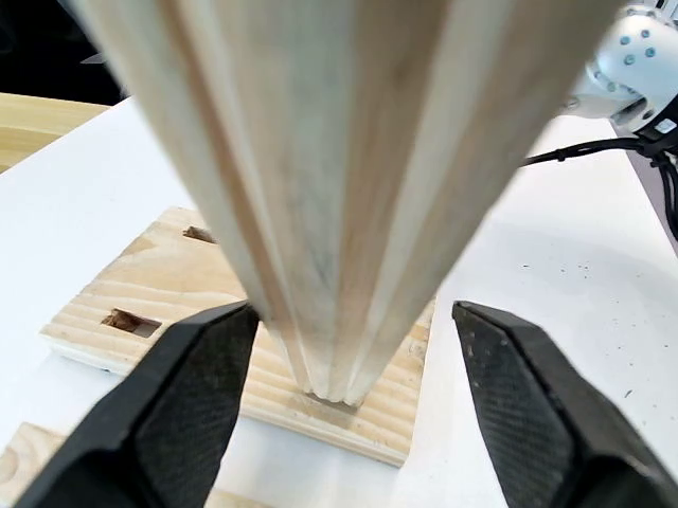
I'm wondering how far pixel column 648, row 309 is from pixel column 610, row 301. Report lengths in centimetres. Round it. Answer in JSON. Answer: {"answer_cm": 3}
Guess how far pixel column 231, row 399 is from the lens. Report lengths in centimetres. Round it. Answer in JSON. Answer: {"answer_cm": 8}
Distance of pixel column 513, row 347 from camera < 10 centimetres? Answer in JSON. Answer: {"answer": true}
